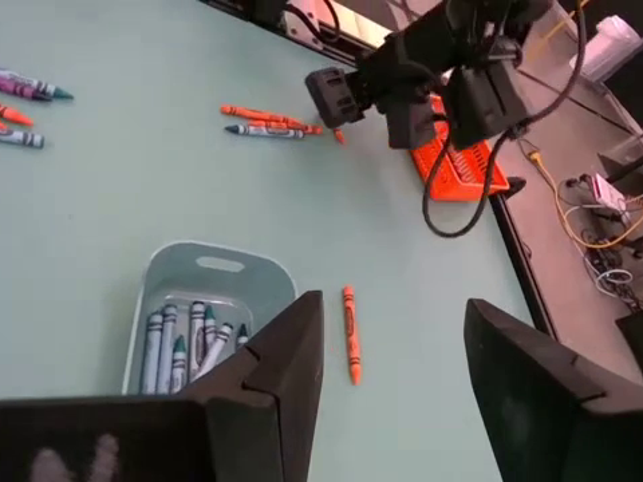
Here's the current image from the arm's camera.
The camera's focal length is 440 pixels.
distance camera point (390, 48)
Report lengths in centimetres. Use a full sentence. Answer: The z-distance from the camera to point (390, 48) is 42.0 cm.
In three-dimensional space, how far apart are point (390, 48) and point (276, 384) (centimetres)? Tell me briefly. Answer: Straight-line distance, point (390, 48) to point (276, 384): 41.9 cm.
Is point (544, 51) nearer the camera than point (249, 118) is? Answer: No.
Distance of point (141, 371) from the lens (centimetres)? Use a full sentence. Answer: Point (141, 371) has a depth from the camera of 29.4 cm.
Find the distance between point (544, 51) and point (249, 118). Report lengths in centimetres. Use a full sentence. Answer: From point (544, 51) to point (249, 118) it is 464.1 cm.
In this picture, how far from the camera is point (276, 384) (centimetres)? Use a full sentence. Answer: The camera sees point (276, 384) at a depth of 6.5 cm.
